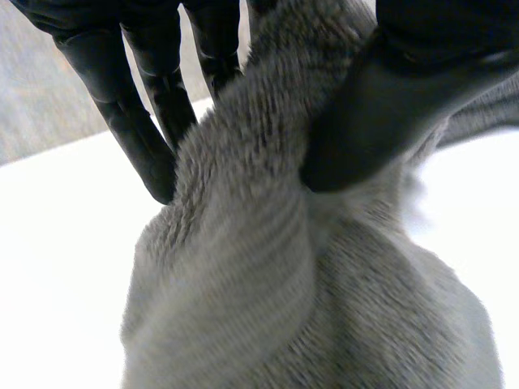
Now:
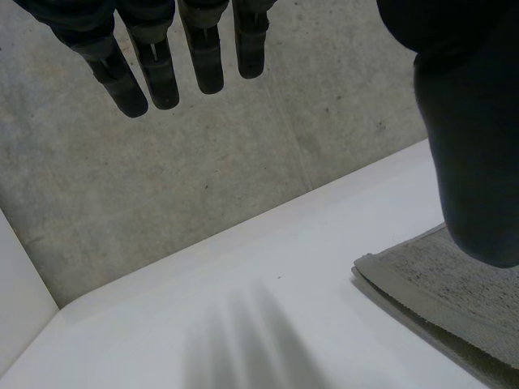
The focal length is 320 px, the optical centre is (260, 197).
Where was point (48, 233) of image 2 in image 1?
out of view
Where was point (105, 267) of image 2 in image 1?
[17, 142]
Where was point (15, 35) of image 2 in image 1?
out of view
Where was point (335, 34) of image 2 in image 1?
out of view
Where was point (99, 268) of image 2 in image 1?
[11, 143]
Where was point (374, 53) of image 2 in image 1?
out of view
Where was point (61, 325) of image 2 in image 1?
out of view
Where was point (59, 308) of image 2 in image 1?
out of view
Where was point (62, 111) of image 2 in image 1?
out of view
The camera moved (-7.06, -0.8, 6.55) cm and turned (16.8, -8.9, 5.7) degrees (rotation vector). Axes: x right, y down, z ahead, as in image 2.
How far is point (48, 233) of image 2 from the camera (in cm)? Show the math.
In image 1: out of view, so can't triangulate
Estimated depth: about 60.3 cm
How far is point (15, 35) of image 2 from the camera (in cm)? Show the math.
In image 1: out of view, so can't triangulate
Estimated depth: about 55.8 cm
